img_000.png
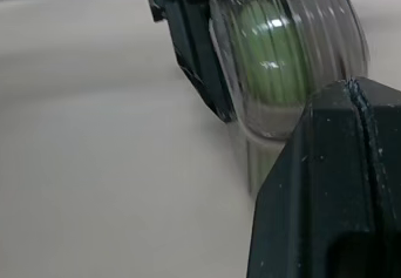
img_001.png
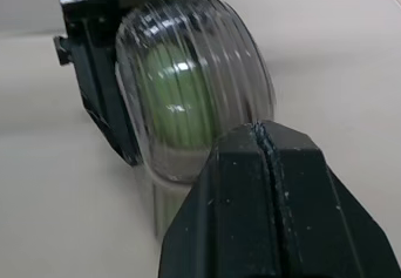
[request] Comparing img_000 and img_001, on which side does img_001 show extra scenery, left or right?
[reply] right
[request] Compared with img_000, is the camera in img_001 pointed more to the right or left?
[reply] right
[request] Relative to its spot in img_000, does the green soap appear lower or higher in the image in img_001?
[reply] lower
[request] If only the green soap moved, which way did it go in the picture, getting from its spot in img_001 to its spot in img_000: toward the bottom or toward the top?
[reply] toward the top
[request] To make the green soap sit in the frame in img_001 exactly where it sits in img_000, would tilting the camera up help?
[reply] no
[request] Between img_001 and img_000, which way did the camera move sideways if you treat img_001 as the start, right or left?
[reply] left
